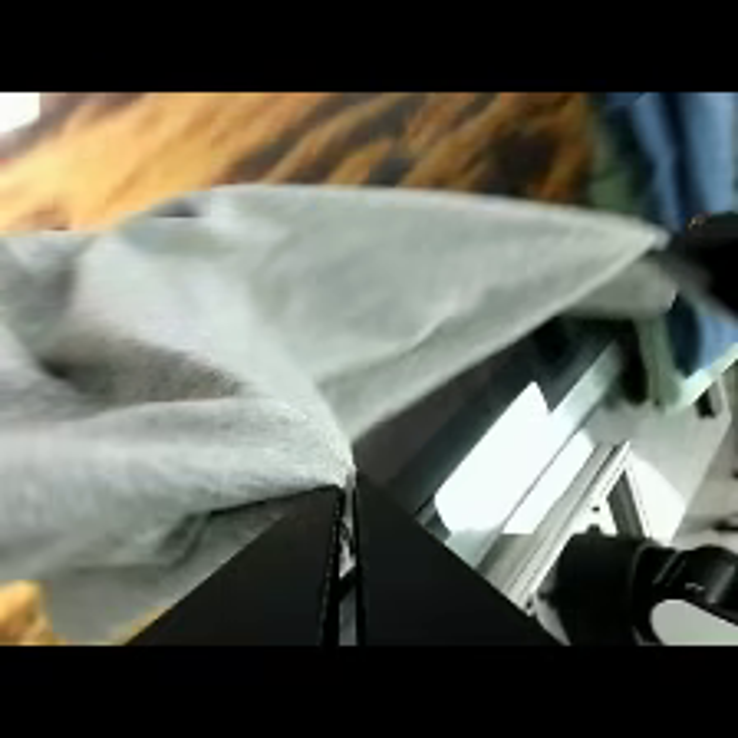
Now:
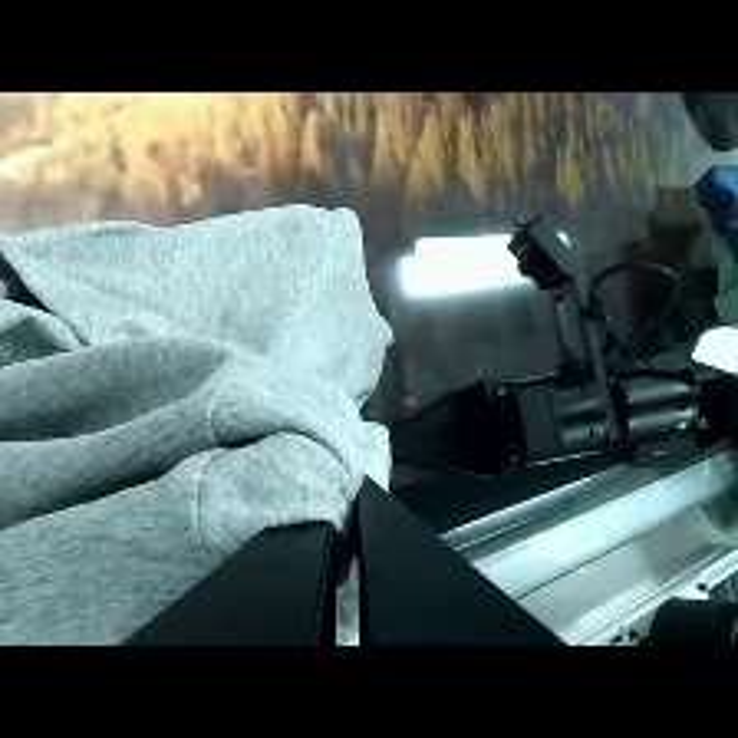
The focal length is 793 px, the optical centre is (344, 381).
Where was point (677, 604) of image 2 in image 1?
[577, 546]
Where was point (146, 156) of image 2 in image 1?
out of view
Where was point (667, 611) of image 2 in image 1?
[569, 556]
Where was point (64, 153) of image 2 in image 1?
out of view
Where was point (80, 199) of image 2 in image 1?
out of view
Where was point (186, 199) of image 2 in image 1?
out of view
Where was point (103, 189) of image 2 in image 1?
out of view
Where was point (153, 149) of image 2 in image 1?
out of view
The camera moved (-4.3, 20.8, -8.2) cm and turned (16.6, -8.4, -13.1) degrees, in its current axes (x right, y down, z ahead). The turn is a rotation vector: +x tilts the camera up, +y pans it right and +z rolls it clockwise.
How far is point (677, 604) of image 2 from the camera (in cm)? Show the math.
Match in image 1: (577, 546)
Lens distortion: small
With the camera's turn undone = (577, 546) rotated by (-16.6, 8.4, 13.1) degrees = (667, 901)
Disparity in y = 901 - 604 = 297 px
Pixels from centre = 901 - 381 = 520 px
Depth = (focal length * move down - pixels from centre * move ahead) / disparity = (793 * 20.8 - 520 * (-8.2)) / 297 = (16494.4 - (-4264)) / 297 = 20758.4 / 297 = 69.9 cm
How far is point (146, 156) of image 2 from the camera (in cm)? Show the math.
Match in image 1: out of view, so can't triangulate
Estimated depth ~ 45.8 cm
